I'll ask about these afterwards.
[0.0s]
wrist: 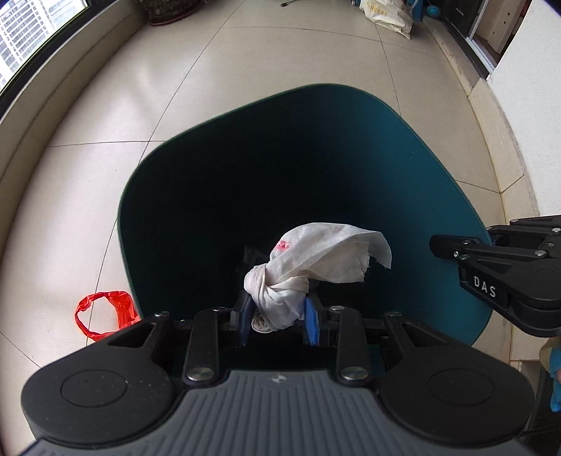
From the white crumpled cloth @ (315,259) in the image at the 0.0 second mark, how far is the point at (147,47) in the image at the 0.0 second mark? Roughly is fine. 1.04 m
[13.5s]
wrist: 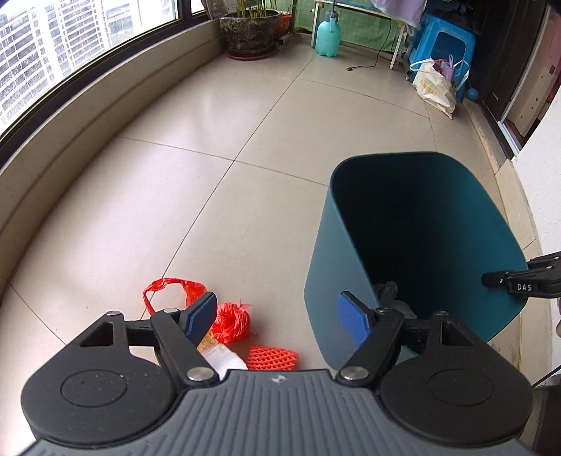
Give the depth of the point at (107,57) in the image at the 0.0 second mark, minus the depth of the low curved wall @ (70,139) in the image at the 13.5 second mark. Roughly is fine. 0.16 m
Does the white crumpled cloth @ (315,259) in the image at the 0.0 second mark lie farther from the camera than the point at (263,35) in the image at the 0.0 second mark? no
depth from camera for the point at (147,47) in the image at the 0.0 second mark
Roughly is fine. 0.71 m
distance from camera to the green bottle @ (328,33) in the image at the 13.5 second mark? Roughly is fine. 1.01 m
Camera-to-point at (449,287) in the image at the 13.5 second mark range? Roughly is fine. 0.33 m
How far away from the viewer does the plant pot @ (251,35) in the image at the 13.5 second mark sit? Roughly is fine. 0.94 m
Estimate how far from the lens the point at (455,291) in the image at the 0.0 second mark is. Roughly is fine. 0.16 m
